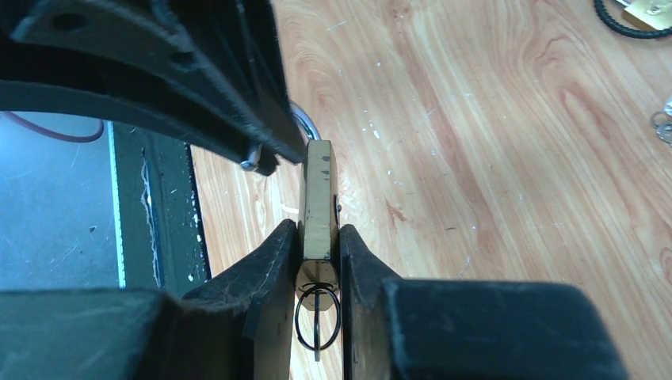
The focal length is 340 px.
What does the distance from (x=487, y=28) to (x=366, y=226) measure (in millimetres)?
200

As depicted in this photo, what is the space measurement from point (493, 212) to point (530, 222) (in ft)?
0.085

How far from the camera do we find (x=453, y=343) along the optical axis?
0.031 meters

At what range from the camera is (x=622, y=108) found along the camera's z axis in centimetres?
23.9

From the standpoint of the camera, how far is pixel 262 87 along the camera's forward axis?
0.149m

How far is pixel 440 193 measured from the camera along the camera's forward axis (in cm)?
27.8

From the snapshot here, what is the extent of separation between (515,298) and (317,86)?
33.6 centimetres

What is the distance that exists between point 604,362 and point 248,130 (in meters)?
0.136

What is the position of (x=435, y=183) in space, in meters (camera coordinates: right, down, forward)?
(0.085, -0.004, 0.281)

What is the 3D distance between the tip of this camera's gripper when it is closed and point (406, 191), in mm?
157

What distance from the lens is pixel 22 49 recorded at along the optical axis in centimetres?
10.1

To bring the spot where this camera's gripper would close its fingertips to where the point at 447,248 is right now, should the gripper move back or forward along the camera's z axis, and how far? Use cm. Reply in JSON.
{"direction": "forward", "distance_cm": 11.8}

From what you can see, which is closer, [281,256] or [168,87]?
[281,256]

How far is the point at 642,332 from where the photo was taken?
0.212 m

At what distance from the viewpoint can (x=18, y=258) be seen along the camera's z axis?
49.6cm

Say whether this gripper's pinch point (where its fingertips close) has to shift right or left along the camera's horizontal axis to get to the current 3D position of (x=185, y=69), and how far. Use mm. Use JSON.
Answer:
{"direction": "left", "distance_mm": 43}

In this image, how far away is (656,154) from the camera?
226 millimetres

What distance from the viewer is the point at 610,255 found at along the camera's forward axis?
0.740ft

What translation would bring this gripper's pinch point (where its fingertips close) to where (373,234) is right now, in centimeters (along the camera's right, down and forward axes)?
(4.1, 2.2, 14.4)

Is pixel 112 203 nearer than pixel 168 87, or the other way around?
pixel 168 87

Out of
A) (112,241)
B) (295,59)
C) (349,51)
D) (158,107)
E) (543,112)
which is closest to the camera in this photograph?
(158,107)

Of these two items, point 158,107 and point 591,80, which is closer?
point 158,107

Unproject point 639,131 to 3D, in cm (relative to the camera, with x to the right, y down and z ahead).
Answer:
(21.1, -3.9, 23.2)

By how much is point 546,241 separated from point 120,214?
45.7 centimetres

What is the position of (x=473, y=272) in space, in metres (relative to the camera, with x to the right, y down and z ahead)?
(0.107, 0.064, 0.257)

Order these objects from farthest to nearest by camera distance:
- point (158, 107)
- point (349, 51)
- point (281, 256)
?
point (349, 51)
point (158, 107)
point (281, 256)

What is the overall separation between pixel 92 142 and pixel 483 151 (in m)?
0.509
